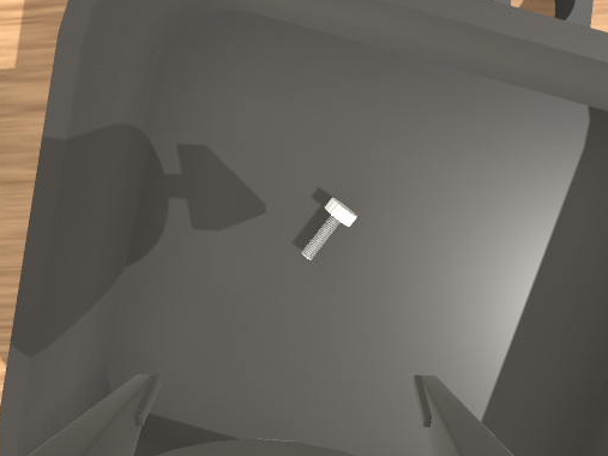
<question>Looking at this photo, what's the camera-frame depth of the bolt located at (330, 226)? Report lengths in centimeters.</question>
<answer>22.7</answer>
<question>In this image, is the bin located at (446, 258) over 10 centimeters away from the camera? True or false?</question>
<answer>True.</answer>
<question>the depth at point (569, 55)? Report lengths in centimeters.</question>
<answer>15.5</answer>
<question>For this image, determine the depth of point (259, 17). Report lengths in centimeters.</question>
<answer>22.6</answer>
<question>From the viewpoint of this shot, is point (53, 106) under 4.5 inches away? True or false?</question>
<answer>False.</answer>
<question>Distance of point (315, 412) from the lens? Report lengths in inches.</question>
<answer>9.9</answer>
